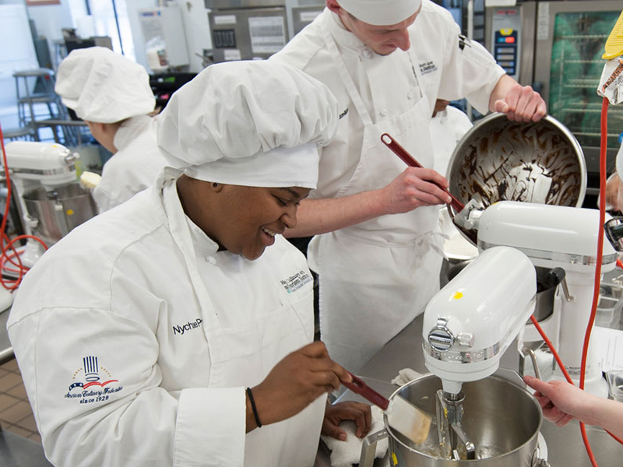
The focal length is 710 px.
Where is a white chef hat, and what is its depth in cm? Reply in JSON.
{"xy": [248, 125], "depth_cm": 102.2}
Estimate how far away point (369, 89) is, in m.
1.556
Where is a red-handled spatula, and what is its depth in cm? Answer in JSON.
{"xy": [395, 411], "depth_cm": 99.1}
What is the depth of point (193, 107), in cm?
103.0
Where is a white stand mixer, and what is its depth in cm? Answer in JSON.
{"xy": [553, 252], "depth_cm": 113.6}
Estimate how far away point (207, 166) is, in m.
1.067
